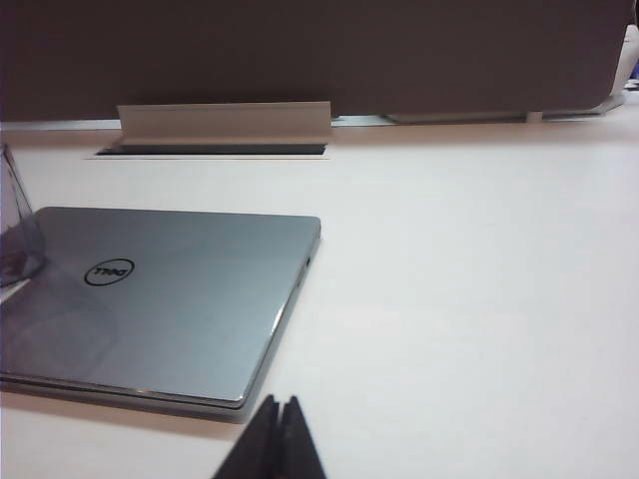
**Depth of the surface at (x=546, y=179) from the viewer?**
Approx. 54.2 centimetres.

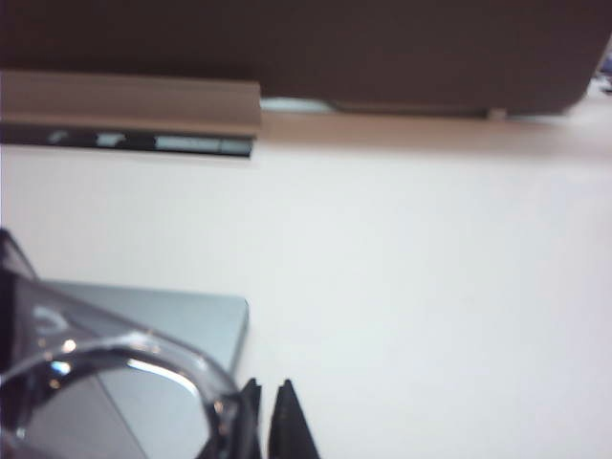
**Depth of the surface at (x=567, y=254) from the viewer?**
Approx. 38.8 centimetres.

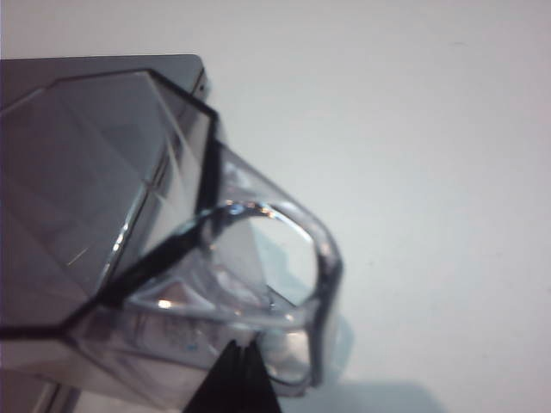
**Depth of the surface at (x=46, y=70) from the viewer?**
Approx. 28.2 centimetres.

